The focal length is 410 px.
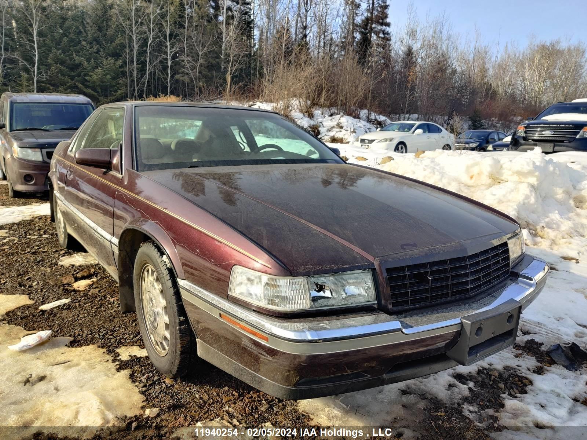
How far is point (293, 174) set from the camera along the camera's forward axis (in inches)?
105

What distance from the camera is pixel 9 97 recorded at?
24.0 ft

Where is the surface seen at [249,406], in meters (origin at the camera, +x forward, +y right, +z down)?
(2.03, -0.22, 0.93)

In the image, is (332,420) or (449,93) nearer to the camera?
(332,420)

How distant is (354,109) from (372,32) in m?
16.4

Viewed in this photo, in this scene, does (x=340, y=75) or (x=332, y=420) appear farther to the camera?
(x=340, y=75)

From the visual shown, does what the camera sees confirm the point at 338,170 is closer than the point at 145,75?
Yes

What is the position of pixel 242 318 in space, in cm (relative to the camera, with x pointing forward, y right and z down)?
(159, -20, 38)

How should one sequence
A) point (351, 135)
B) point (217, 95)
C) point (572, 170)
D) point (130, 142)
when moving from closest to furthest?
point (130, 142) → point (572, 170) → point (351, 135) → point (217, 95)

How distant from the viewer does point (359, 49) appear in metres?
31.3

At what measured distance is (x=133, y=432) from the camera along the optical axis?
1.82 meters

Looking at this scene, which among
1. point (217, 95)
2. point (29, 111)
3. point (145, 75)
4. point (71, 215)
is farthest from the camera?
point (145, 75)

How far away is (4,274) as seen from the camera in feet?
11.8

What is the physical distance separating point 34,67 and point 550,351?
117 feet

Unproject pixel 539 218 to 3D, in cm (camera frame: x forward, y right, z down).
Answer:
(511, 310, -2)

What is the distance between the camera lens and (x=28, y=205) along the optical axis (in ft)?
20.2

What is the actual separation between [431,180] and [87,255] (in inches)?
181

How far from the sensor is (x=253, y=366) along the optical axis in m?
1.61

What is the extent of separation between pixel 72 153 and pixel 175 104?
129 centimetres

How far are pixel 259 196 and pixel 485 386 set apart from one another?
1632mm

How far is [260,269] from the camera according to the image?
157 centimetres

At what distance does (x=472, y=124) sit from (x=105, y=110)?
3565 cm

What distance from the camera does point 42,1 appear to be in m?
29.3
